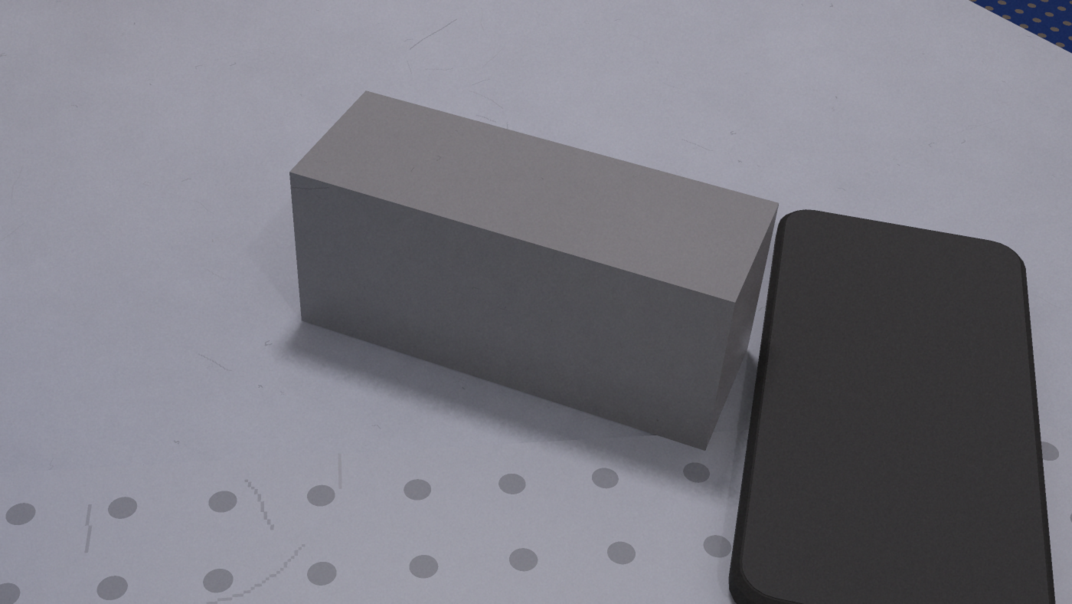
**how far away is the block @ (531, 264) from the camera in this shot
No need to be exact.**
approximately 32 cm

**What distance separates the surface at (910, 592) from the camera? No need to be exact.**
approximately 29 cm

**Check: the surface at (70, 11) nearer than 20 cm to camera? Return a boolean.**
false

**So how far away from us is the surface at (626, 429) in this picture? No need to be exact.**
approximately 34 cm

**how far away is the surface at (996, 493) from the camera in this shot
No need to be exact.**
approximately 32 cm

